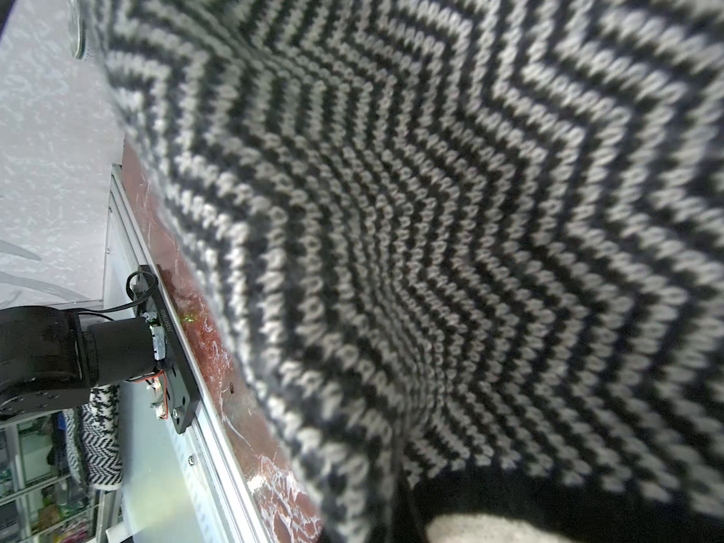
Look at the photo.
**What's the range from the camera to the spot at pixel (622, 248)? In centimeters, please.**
7.3 cm

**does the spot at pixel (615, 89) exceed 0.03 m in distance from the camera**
Yes

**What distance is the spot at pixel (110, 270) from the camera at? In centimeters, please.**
56.6 cm

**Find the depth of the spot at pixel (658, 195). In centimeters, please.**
6.7 cm

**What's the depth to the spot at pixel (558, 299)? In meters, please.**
0.083 m

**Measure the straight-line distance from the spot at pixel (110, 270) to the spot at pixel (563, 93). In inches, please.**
27.8 in

